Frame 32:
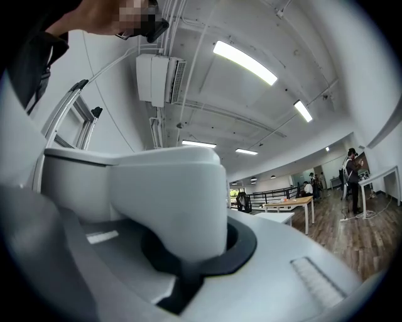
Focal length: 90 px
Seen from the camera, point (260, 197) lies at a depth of 16.2 ft.
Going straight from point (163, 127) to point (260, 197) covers 20.0 ft.
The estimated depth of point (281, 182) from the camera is 15.4 ft.
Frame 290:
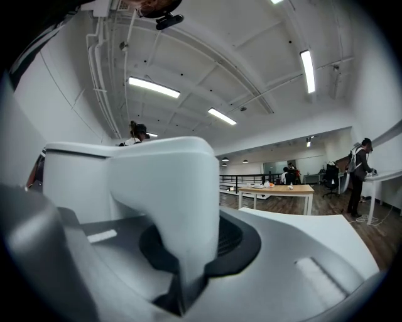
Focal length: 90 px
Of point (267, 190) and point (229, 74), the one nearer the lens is point (267, 190).
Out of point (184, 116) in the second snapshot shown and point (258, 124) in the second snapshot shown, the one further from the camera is point (184, 116) in the second snapshot shown.
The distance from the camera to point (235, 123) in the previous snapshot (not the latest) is 10.2 ft.
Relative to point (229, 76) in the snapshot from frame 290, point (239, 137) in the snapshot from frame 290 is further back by 7.0 ft.
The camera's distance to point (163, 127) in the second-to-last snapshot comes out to 8.6 ft.
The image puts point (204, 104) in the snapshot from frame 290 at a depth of 10.3 ft.
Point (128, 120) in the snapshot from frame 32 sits 4.9 ft from the camera.
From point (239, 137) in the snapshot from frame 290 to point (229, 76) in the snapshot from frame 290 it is 8.6 ft.
